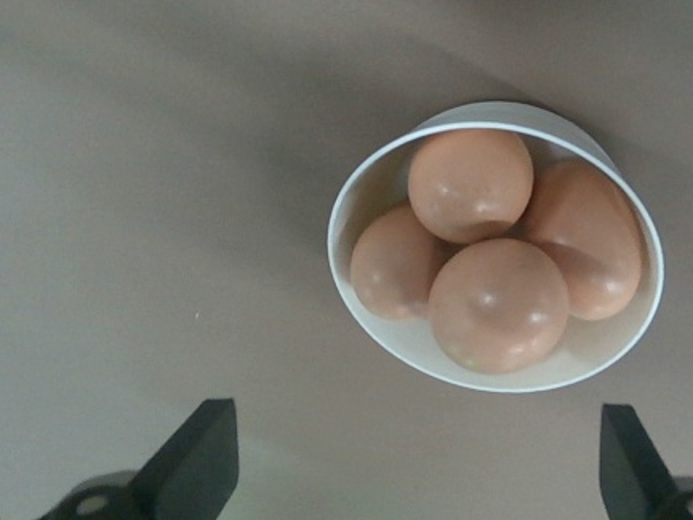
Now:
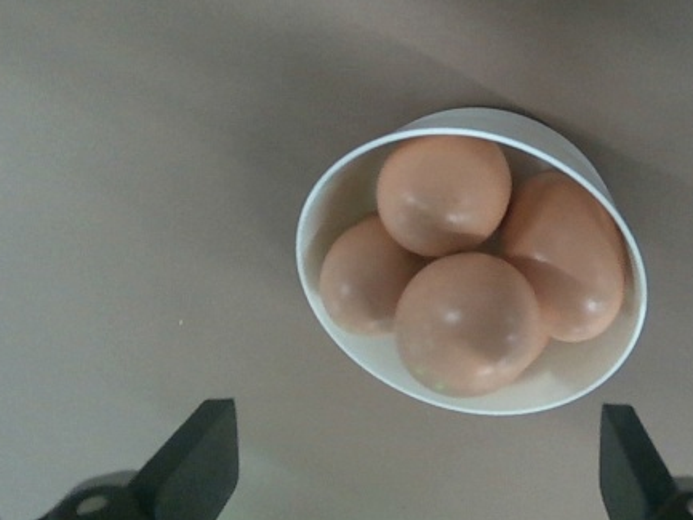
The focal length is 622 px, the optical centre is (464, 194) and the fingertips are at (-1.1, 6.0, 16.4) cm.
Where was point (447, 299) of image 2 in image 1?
[482, 282]
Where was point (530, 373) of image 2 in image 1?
[554, 351]
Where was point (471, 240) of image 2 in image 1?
[499, 227]
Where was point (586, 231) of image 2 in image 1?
[606, 215]
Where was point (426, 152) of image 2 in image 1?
[456, 145]
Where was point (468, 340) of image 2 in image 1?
[503, 320]
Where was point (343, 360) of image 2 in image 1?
[360, 347]
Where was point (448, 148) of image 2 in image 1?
[476, 140]
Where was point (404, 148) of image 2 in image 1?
[434, 141]
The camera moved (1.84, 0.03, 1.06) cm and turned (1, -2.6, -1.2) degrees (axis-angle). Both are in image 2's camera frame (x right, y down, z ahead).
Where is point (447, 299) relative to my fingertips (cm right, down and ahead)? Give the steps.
In image 1: (482, 282)
Lens distortion: small
Without the rotation = (482, 282) rotated by (-1, 2.6, 1.2) degrees = (508, 294)
Shift in x = 508 - 447 = 61 px
Pixels from centre = 508 - 464 = 44 px
Depth = (focal length * move right - pixels from centre * move ahead) / shift = (622 * 1.84 - 44 * 1.06) / 61 = (1144.48 - 46.64) / 61 = 1097.84 / 61 = 18.0 cm
Right of the camera = (x - centre x) * depth / focal length = (447 - 464) * 18.0 / 622 = -0.5 cm
Down from the camera = (y - centre y) * depth / focal length = (299 - 194) * 18.0 / 622 = 3.0 cm
Offset = (right, down, depth) - fingertips = (-0.5, 3.0, 18.0) - (-1.1, 6.0, 16.4) = (0.6, -3.0, 1.6) cm
Between the fingers? no
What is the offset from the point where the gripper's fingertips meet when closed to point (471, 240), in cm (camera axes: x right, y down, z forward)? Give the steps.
In image 1: (499, 227)
Lens distortion: small
Without the rotation = (499, 227) rotated by (-1, 2.6, 1.2) degrees = (527, 239)
Shift in x = 527 - 471 = 56 px
Pixels from centre = 527 - 464 = 63 px
Depth = (focal length * move right - pixels from centre * move ahead) / shift = (622 * 1.84 - 63 * 1.06) / 56 = (1144.48 - 66.78) / 56 = 1077.7 / 56 = 19.2 cm
Right of the camera = (x - centre x) * depth / focal length = (471 - 464) * 19.2 / 622 = 0.2 cm
Down from the camera = (y - centre y) * depth / focal length = (240 - 194) * 19.2 / 622 = 1.4 cm
Offset = (right, down, depth) - fingertips = (0.2, 1.4, 19.2) - (-1.1, 6.0, 16.4) = (1.3, -4.6, 2.8) cm
Between the fingers? no
